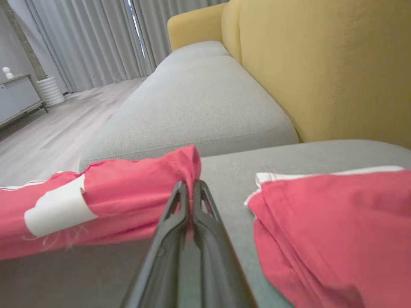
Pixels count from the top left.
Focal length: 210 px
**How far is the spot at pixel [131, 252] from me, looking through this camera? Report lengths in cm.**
Approximately 18.7 centimeters.

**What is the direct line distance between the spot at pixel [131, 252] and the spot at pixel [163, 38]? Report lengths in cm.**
They're about 352.9 centimeters apart.

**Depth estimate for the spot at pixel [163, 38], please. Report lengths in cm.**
Estimated at 317.6 centimeters.

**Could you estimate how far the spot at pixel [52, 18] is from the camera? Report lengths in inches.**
Its depth is about 117.4 inches.

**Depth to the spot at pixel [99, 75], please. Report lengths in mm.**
It's 3393 millimeters away.

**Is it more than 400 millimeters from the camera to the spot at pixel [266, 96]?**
yes

